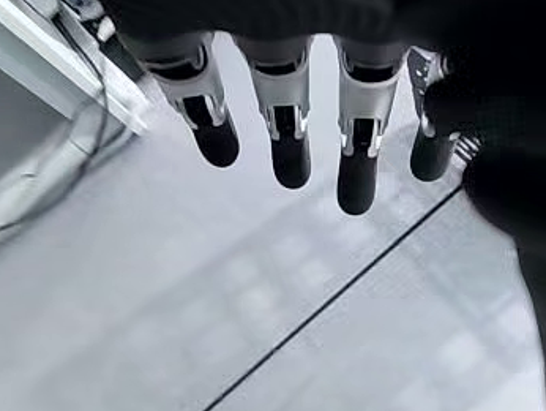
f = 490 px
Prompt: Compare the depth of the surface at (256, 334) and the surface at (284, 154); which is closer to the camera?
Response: the surface at (284, 154)

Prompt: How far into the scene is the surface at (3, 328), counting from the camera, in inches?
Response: around 27.9 inches

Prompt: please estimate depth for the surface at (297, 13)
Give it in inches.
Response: around 3.0 inches

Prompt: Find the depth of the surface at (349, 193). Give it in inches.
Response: around 7.4 inches

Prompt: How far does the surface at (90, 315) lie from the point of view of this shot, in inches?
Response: around 26.3 inches

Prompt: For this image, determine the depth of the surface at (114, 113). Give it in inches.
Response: around 28.9 inches

